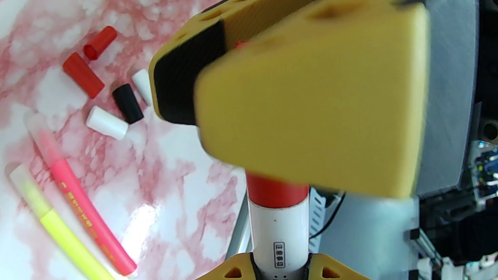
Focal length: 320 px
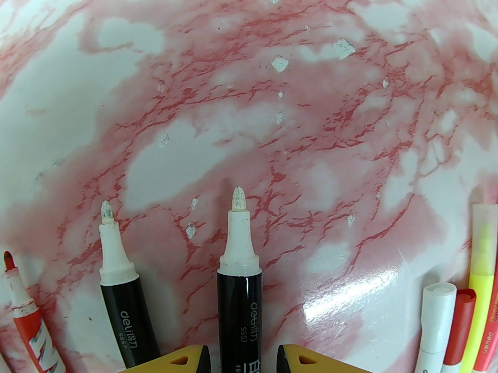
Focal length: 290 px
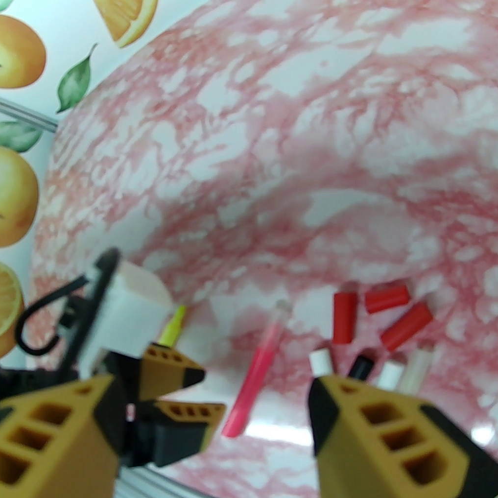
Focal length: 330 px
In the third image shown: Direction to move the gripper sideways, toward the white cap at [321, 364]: right.
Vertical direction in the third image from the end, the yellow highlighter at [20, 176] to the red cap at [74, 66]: up.
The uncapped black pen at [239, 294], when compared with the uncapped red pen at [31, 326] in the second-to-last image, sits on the right.
